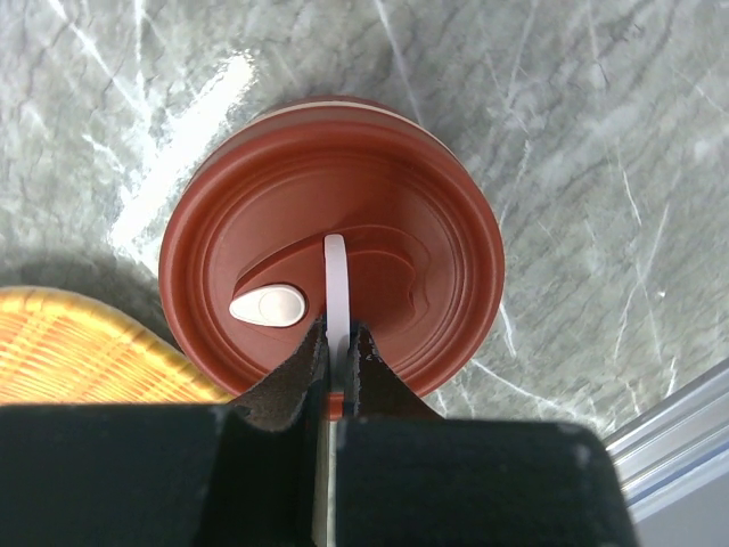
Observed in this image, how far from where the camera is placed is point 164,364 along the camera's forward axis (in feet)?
0.683

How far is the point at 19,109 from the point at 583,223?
25.2 centimetres

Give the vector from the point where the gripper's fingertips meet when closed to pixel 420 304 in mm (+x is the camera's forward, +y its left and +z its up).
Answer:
(0, -25, 8)

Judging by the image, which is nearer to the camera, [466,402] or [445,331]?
[445,331]

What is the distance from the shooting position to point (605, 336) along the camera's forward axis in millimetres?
250

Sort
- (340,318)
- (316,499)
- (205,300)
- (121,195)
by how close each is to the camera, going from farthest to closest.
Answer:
(121,195) > (205,300) > (340,318) > (316,499)

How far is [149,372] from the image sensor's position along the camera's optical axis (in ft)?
0.726

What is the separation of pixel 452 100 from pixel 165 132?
12.0cm

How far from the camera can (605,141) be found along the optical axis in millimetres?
197

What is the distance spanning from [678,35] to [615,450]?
249 mm

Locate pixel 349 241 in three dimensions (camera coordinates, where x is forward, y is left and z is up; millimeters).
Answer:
(138, 4, 11)

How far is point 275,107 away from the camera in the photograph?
7.18 inches

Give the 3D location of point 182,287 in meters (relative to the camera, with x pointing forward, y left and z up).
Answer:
(0.145, 0.059, -0.004)

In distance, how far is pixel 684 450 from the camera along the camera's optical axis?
0.301 m

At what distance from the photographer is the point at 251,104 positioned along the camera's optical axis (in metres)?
0.181

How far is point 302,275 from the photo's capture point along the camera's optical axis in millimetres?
142

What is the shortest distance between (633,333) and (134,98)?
0.905 feet

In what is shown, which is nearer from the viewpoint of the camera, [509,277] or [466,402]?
[509,277]

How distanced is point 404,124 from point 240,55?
85 mm

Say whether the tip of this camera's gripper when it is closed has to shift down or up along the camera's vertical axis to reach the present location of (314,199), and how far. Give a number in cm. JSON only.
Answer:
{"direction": "up", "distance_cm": 4.0}

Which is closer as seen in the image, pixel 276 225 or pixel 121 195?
pixel 276 225

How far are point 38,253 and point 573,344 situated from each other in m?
0.280

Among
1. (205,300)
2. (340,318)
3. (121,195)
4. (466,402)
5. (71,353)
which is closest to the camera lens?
(340,318)

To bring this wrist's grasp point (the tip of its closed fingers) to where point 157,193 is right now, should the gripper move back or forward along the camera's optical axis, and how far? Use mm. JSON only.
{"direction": "forward", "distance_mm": 47}

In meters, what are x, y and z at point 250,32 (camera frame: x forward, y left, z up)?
(0.169, 0.043, 0.093)

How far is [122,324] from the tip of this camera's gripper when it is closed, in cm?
11.3

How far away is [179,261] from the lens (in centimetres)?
13.9
